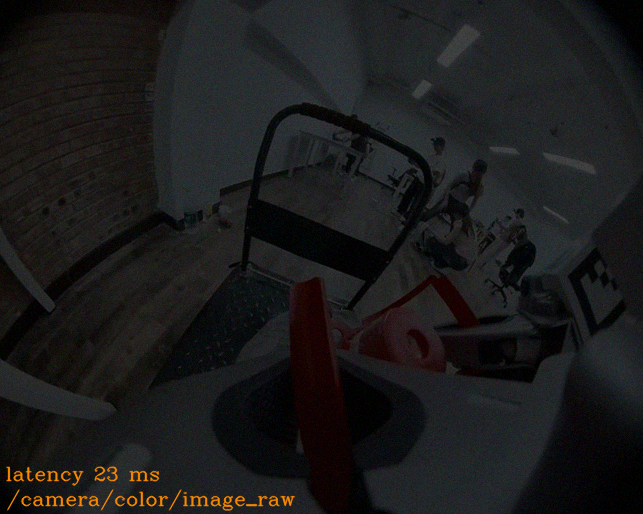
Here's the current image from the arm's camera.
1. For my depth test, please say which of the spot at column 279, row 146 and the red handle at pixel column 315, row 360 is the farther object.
The spot at column 279, row 146, I'd say.
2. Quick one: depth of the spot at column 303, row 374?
Maybe 65 millimeters.
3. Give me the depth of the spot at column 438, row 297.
Roughly 1456 millimeters from the viewpoint.
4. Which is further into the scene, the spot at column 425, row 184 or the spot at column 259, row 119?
the spot at column 259, row 119
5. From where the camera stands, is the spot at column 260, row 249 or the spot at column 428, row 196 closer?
the spot at column 428, row 196
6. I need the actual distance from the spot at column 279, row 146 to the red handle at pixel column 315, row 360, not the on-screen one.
I get 2482 millimeters.
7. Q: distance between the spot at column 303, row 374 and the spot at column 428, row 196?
That's roughly 533 millimeters.
